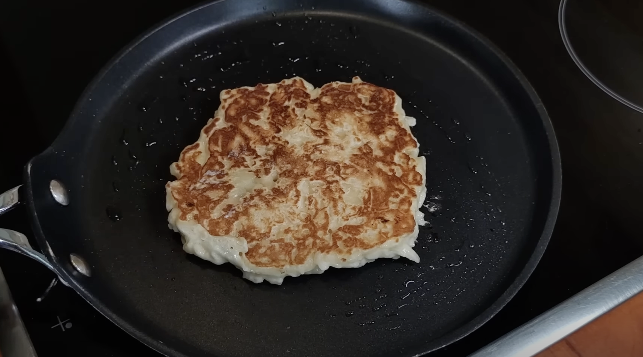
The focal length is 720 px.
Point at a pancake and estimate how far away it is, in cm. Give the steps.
Location: (301, 179)
Endpoints: (166, 203), (424, 162)
Size in pixels = √((424 - 166)² + (203 - 162)²) = 261 px
Physical size ≈ 14.5 cm
Depth = focal length · physical size / size in pixels = 720 · 14.5 / 261 = 40.0 cm
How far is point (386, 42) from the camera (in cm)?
47.2
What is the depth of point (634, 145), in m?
0.443
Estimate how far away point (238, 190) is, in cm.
39.3
